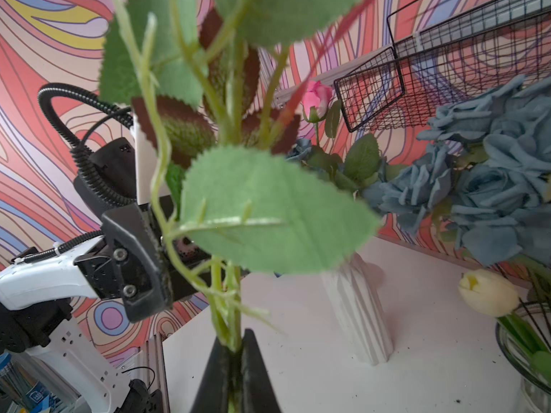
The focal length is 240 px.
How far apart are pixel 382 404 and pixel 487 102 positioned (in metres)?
0.444

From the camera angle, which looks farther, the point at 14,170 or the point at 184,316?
the point at 184,316

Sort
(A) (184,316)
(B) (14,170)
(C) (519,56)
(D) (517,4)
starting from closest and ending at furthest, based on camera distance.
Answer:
(D) (517,4), (C) (519,56), (B) (14,170), (A) (184,316)

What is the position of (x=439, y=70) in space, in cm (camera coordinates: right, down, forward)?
(27.5, -21.9, 46.5)

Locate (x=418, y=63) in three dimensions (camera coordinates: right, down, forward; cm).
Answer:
(24.7, -23.8, 47.3)

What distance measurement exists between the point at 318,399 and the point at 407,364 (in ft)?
0.563

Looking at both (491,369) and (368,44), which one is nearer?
(491,369)

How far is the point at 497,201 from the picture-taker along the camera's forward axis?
23.4cm

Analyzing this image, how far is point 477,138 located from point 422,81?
315 mm

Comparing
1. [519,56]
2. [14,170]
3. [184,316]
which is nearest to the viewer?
[519,56]

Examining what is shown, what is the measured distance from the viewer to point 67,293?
0.928ft

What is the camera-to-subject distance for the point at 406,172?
28.2 centimetres

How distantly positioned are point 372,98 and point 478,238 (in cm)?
43.1

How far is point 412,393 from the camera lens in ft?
1.445

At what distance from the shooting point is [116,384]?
40.9 centimetres

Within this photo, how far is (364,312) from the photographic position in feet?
1.464

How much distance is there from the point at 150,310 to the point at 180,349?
651 mm

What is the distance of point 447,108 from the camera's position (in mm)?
267

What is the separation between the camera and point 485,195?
0.244 metres

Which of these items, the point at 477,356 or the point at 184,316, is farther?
the point at 184,316

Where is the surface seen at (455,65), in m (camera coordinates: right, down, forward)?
(0.289, -0.217, 0.449)

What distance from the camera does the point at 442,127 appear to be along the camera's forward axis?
253 mm
